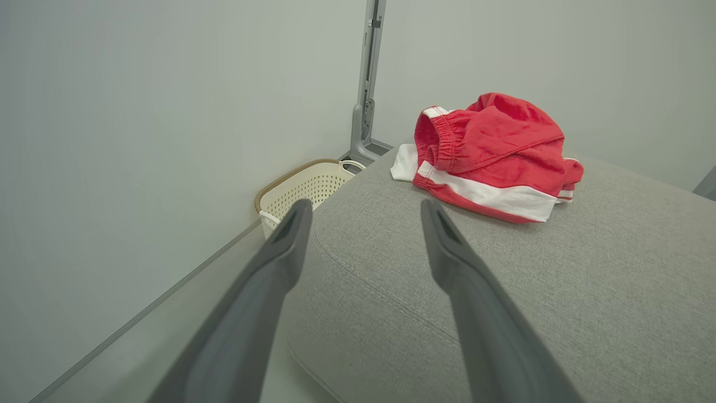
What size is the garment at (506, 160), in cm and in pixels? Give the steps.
Actual span ≈ 21.1 cm
Endpoints: (416, 123), (574, 188)
Apparent span = sqrt((574 - 416)^2 + (188 - 123)^2) = 171 px
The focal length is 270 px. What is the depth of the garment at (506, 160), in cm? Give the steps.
Depth = focal length * actual span / apparent span = 270 * 21.1 / 171 = 33.3 cm
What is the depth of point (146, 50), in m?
0.350
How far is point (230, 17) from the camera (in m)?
0.437
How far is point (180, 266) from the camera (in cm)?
51.3
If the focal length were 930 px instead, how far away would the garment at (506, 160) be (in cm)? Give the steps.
Depth = focal length * actual span / apparent span = 930 * 21.1 / 171 = 114.8 cm
